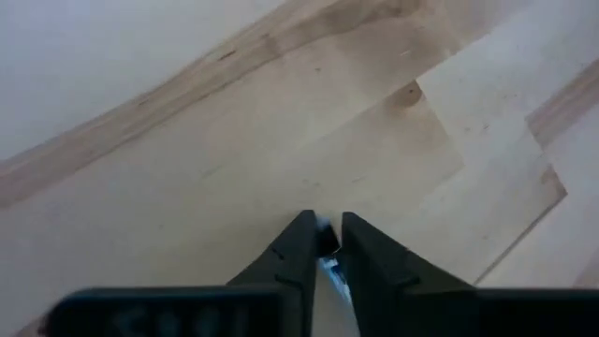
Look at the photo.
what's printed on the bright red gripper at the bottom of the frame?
The gripper is black, not red.
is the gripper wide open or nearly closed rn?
Nearly closed.
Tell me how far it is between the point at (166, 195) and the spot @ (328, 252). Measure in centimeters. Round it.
around 5 centimeters
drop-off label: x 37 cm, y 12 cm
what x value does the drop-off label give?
The label gives x as 37 cm.
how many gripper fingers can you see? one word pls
Two
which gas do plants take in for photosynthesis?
Plants take in carbon dioxide for photosynthesis.
